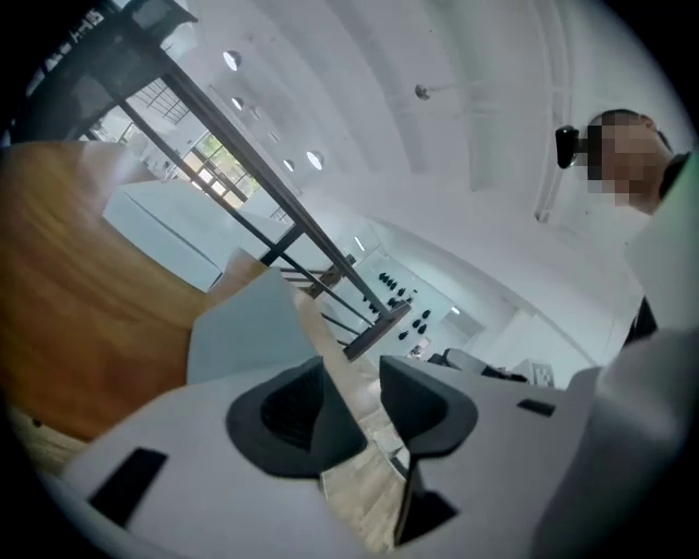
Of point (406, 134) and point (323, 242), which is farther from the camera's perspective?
point (406, 134)

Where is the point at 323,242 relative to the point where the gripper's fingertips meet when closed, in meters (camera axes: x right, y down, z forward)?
(-0.148, -0.244, 0.758)

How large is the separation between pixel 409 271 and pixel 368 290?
11.241 feet

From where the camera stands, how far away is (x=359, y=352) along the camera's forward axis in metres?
1.956

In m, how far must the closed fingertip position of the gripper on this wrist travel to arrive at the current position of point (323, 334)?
0.515

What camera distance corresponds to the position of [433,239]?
2.221 meters

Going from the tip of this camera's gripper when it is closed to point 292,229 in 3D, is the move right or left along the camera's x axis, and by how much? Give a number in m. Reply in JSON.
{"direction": "left", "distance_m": 0.291}

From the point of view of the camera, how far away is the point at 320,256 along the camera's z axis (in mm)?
2721

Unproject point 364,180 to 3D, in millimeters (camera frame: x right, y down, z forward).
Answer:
(391, -2648, 4067)

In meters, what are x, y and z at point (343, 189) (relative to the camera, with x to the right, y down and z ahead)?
(-0.180, -2.554, 4.381)

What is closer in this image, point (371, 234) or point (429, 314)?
point (429, 314)

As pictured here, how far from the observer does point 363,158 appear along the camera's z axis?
3.826 meters

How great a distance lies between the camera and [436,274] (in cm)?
384.1

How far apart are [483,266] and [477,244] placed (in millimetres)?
359

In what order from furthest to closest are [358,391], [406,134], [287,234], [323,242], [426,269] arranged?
[426,269] > [406,134] > [323,242] > [287,234] > [358,391]

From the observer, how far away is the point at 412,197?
9.461 feet

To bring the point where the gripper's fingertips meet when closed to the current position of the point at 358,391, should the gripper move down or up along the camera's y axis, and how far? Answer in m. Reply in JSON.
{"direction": "down", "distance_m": 0.297}

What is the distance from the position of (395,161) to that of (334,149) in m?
2.030

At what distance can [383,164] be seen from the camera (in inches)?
140.64

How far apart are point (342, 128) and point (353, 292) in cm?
436.6

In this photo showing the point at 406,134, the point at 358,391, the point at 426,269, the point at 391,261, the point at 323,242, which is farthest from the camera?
the point at 391,261

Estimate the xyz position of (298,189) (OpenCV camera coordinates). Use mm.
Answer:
(-2029, -3545, 5936)

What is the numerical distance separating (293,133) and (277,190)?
545.4 cm

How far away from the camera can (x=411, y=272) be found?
14.293 feet

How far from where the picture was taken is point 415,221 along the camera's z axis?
255.9 centimetres

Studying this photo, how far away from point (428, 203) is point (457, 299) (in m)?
2.348

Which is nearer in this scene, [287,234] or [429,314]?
[287,234]
